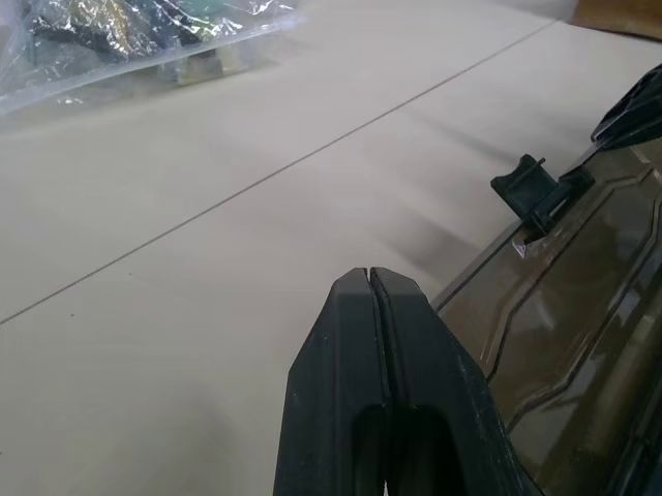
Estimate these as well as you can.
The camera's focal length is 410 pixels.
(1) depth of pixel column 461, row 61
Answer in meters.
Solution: I'd estimate 0.391 meters.
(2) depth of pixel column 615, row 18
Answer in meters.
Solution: I'd estimate 0.468 meters.
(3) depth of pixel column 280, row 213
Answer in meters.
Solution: I'd estimate 0.236 meters.
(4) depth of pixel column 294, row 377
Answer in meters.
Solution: I'd estimate 0.066 meters.
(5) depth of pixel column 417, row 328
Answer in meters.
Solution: I'd estimate 0.069 meters.
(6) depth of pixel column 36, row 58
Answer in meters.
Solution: I'd estimate 0.280 meters.
